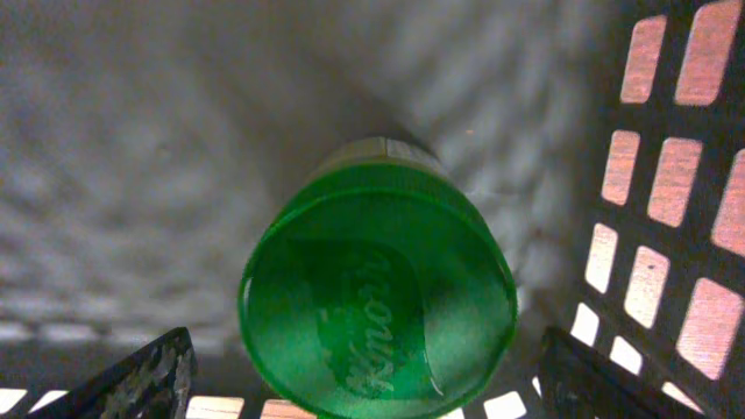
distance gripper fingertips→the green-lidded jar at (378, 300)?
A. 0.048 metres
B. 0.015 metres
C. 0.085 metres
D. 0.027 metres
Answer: B.
